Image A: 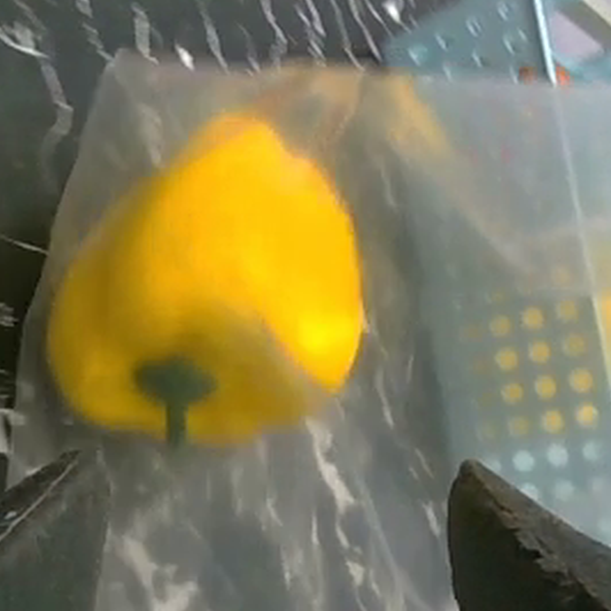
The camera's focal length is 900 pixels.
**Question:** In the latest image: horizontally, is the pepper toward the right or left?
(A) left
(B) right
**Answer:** A

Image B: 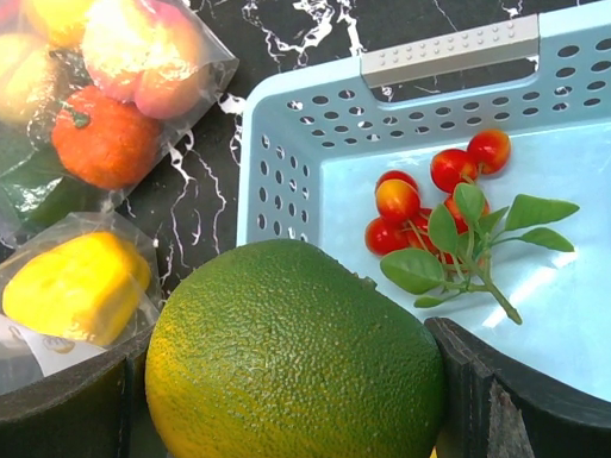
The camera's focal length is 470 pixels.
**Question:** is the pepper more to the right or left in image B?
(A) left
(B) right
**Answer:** A

